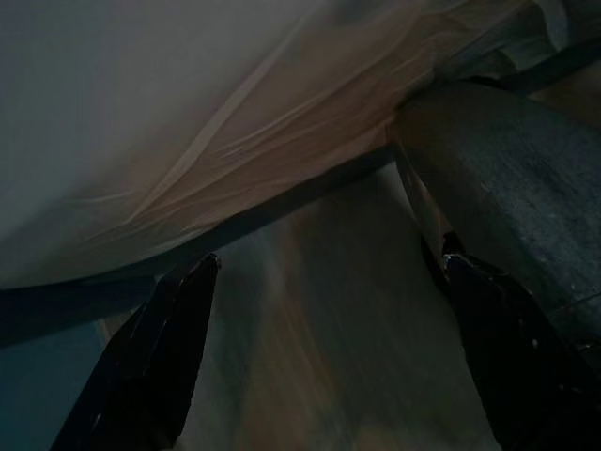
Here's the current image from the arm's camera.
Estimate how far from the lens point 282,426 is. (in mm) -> 582mm
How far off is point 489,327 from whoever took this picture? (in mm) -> 88mm
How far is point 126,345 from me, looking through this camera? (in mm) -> 73mm
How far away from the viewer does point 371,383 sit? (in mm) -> 549mm
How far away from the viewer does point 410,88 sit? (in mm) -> 281mm
